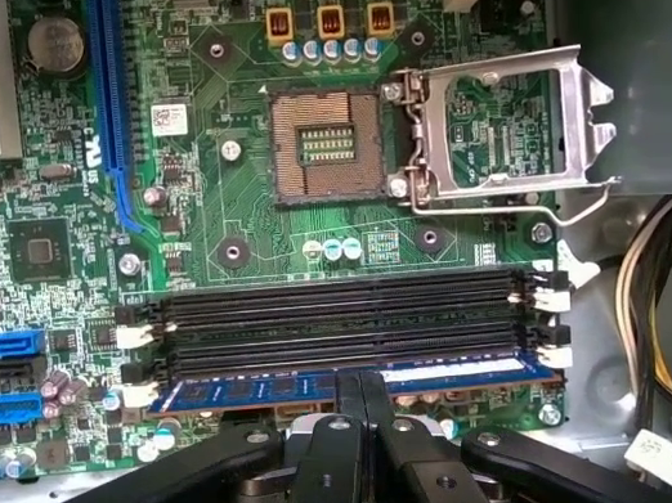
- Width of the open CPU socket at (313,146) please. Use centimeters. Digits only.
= 4
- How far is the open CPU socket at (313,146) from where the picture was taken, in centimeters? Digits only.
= 19
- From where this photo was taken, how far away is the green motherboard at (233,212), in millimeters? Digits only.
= 190
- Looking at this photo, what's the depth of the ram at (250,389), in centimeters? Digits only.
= 18
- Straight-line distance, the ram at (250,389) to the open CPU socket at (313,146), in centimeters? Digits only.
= 9
